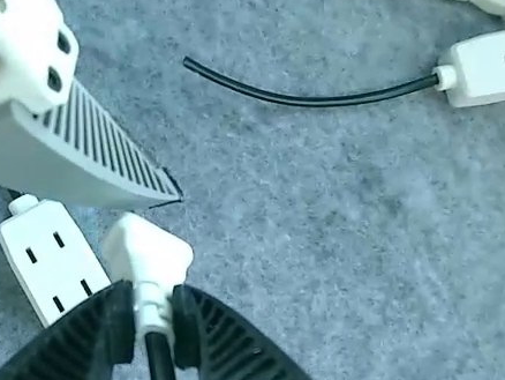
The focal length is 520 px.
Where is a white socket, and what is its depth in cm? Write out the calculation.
Location: (49, 263)
Edges: (14, 273), (81, 233)
Span in the image = sqrt((81 - 14)**2 + (273 - 233)**2) = 78 px
Actual span ~ 2.8 cm
Depth = focal length * actual span / span in the image = 520 * 2.8 / 78 = 18.7 cm
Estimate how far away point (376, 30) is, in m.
0.255
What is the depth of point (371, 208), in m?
0.239
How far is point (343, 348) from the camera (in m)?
0.226
